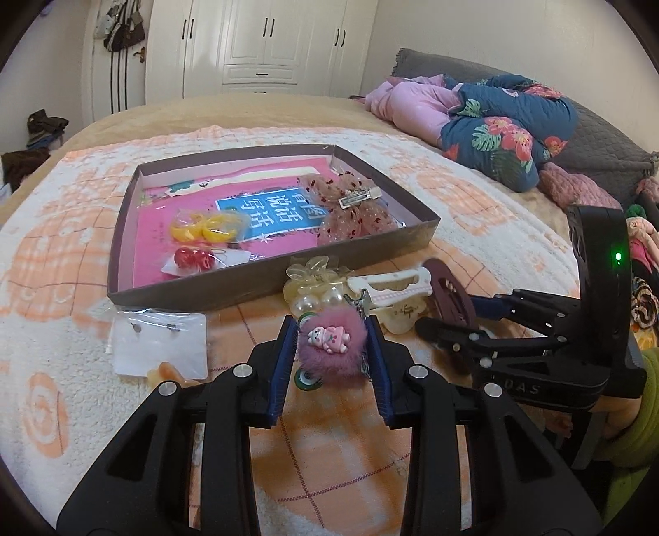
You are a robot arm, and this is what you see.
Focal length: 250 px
Using depth, how far is the flowered quilt at <503, 128> from the dotted bow at <353, 211>?
Options: 66.3 cm | 36.1 cm
66.3 cm
What's the distance from my viewpoint to the earring card at <161, 346>?
Options: 2.7 cm | 7.1 cm | 11.6 cm | 4.4 cm
11.6 cm
Which is at a greater distance from the camera, the flowered quilt at <503, 128> or the shallow brown box at <268, 289>?
Options: the flowered quilt | the shallow brown box
the flowered quilt
Please determine how far apart point <329, 73> and the shallow brown box at <268, 289> are.
Options: 294.4 cm | 454.3 cm
294.4 cm
